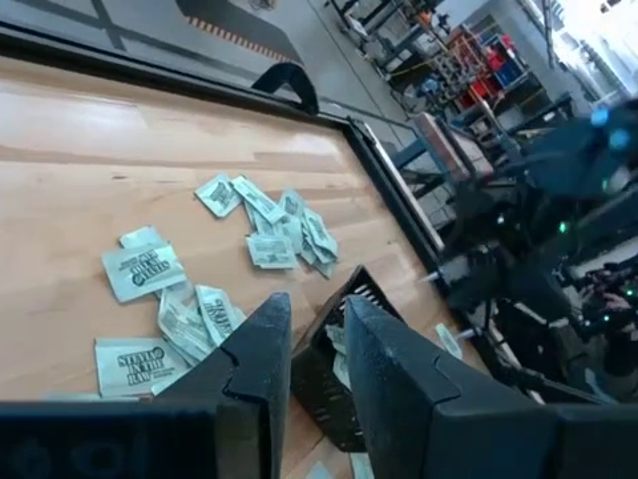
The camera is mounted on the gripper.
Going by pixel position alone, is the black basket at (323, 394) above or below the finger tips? Below.
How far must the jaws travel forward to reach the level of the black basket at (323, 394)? 175 millimeters.
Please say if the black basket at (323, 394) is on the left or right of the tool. Right.
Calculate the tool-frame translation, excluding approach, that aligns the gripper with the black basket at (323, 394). Right by 20 millimeters, down by 167 millimeters.
